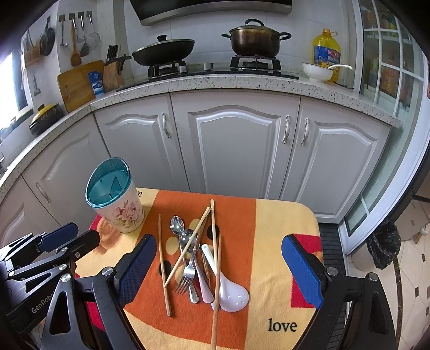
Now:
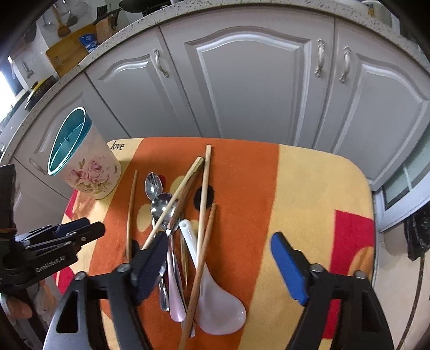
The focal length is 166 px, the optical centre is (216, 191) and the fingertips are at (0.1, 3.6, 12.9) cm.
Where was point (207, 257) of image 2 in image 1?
[221, 265]
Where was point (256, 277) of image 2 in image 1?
[250, 274]
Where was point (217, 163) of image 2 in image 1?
[218, 211]
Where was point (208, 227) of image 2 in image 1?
[219, 248]
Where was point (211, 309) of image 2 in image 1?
[227, 296]
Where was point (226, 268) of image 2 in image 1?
[233, 271]
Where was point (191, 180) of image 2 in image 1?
[204, 221]
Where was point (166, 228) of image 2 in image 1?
[191, 250]
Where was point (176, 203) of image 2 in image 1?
[196, 235]
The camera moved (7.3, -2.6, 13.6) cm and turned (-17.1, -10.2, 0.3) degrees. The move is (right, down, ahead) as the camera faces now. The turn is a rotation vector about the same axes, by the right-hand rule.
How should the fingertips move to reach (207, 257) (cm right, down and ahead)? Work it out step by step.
In image 1: (221, 265)
Lens distortion: too large to triangulate
Depth ≈ 18.0 cm
Right of the camera ≈ -1.0 cm
Down from the camera ≈ 7.6 cm
Offset = (right, down, depth) − fingertips = (-1.0, 7.6, 18.0) − (0.1, 3.6, 12.9) = (-1.1, 4.0, 5.1) cm
If I closed now, would that point be between the fingertips? no
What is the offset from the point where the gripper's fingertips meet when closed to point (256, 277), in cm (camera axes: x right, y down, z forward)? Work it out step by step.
In image 1: (250, 274)
Lens distortion: too large to triangulate
Depth ≈ 15.8 cm
Right of the camera ≈ 4.3 cm
Down from the camera ≈ 9.2 cm
Offset = (right, down, depth) − fingertips = (4.3, 9.2, 15.8) − (0.1, 3.6, 12.9) = (4.2, 5.6, 2.9) cm
If I closed now, would that point be between the fingertips? no
